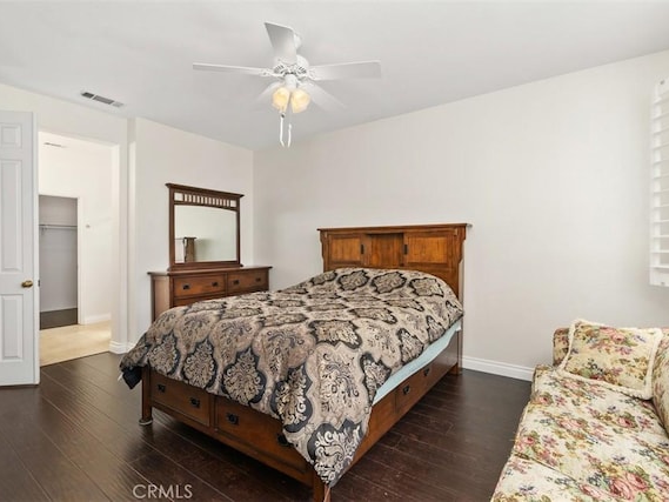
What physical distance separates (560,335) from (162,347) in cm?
266

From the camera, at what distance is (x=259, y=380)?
5.68 ft

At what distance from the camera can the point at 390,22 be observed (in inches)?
89.8

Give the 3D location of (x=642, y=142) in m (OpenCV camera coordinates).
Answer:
(2.45, -0.86, 2.71)

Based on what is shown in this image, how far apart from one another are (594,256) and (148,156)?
15.7 ft

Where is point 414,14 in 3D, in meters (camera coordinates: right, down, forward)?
(0.52, -1.53, 2.20)

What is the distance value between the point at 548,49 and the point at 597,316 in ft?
7.22

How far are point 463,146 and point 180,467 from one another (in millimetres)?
3577

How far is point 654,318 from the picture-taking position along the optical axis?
2.68 meters

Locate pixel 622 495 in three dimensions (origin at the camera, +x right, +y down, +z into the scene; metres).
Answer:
(0.98, 0.83, 1.16)

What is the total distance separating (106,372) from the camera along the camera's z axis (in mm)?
3407

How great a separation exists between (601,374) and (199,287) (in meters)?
3.88

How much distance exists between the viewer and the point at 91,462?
1.95m

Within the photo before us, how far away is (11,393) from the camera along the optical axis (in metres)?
2.90

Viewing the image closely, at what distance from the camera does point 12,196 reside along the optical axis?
305 cm

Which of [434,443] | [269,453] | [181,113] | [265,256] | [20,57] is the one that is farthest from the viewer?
[265,256]

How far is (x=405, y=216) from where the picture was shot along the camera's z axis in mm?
3896

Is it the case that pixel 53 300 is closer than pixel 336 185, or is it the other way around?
pixel 336 185

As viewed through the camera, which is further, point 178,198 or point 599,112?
point 178,198

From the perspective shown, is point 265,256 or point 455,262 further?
point 265,256

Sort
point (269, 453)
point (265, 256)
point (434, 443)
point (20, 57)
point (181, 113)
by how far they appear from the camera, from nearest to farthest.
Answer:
point (269, 453) < point (434, 443) < point (20, 57) < point (181, 113) < point (265, 256)

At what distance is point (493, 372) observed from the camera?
336cm

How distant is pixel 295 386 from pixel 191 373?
0.80 metres
